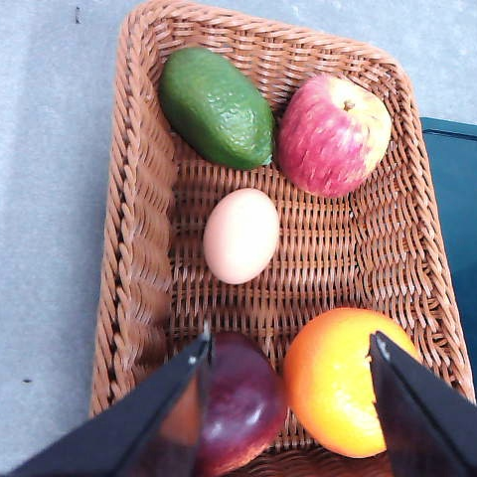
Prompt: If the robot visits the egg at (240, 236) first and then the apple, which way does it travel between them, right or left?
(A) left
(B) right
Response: (B)

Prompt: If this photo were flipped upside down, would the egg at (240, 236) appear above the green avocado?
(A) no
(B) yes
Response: (B)

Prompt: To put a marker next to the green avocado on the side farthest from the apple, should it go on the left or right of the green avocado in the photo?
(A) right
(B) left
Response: (B)

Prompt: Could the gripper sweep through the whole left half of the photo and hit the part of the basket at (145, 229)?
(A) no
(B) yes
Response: (B)

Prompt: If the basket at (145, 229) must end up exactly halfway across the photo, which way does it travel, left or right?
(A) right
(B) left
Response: (A)

